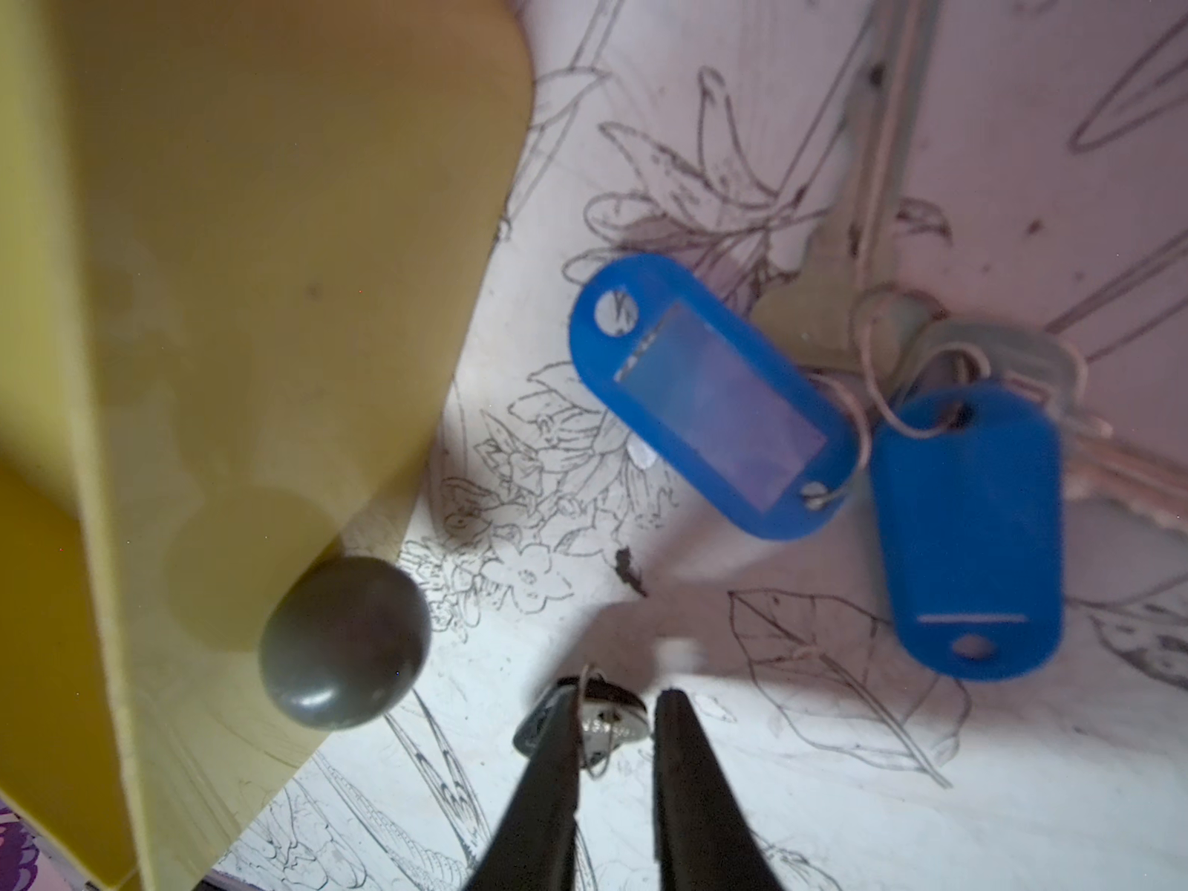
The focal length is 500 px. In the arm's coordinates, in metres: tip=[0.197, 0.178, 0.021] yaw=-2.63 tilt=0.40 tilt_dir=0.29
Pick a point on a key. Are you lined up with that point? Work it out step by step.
Key: at (612, 717)
Going straight down, the gripper lands at: (651, 660)
Error right in the picture ≈ -0.007 m
Error up in the picture ≈ -0.014 m
Picture right, in the arm's axes = (cos(yaw), sin(yaw)) = (cos(-2.63), sin(-2.63)) = (-0.872, -0.490)
Picture up, in the arm's axes = (-sin(yaw), cos(yaw)) = (0.490, -0.872)
Move = error right × picture right + error up × picture up = -0.007 × (-0.872, -0.490) + (-0.014) × (0.490, -0.872) = (-0.001, 0.016) m
Target = tip + move = (0.197, 0.178) + (-0.001, 0.016) = (0.196, 0.194) m
Length of the move = √((-0.001)² + 0.016²) = 0.016 m
Lined up (within 0.02 m)? 0.016 < 0.02, so yes
